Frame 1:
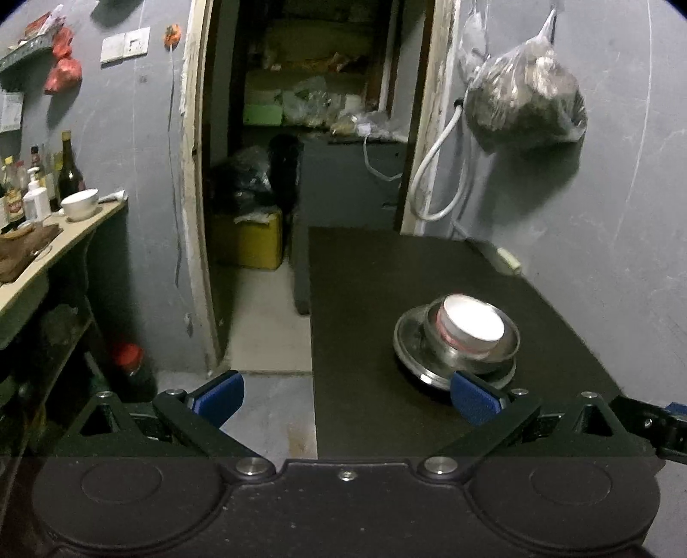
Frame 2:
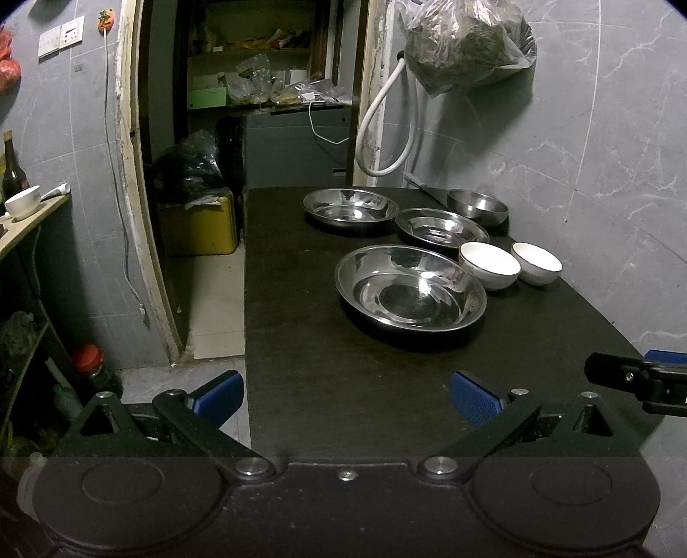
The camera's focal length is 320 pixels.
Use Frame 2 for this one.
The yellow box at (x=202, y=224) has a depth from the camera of 65.8 inches.
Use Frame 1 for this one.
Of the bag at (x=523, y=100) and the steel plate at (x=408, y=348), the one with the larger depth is the bag.
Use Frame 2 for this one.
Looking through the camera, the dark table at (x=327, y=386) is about 9.8 inches away.
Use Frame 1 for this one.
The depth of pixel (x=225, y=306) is 63.7 inches.
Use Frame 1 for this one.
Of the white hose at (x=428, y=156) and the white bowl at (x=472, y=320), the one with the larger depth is the white hose.
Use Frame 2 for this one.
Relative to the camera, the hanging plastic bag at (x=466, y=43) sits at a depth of 15.7 inches.
